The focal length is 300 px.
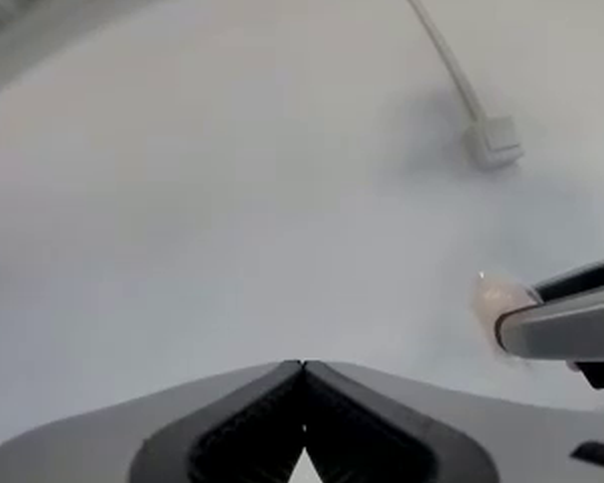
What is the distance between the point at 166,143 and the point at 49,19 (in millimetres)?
957

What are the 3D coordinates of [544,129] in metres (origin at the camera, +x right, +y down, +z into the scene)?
(0.514, -0.227, 0.513)

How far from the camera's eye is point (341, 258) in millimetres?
535

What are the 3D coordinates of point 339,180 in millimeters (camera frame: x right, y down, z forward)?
(69, -114, 555)

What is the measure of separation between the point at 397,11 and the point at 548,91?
15.82 inches

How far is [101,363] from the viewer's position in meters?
0.570

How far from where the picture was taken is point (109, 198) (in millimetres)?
620

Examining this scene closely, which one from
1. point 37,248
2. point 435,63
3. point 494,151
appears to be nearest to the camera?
point 494,151

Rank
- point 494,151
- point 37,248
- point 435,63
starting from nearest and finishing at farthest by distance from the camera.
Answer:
1. point 494,151
2. point 435,63
3. point 37,248

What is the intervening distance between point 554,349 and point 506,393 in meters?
0.463

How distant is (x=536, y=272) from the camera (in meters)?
0.483

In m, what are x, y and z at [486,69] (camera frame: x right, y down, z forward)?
(0.409, -0.374, 0.546)

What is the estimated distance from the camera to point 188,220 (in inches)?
23.00

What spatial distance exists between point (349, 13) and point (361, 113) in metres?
0.293

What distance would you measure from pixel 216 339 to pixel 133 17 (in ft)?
3.075

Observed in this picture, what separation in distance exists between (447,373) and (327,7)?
32.99 inches

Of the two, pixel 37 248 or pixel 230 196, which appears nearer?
pixel 230 196

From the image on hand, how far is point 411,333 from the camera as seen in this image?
1.645 ft

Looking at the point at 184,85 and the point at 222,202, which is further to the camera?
the point at 184,85

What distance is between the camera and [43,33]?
2.580 feet

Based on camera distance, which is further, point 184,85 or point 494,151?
point 184,85

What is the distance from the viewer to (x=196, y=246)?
0.574 meters

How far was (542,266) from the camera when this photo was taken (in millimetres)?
483
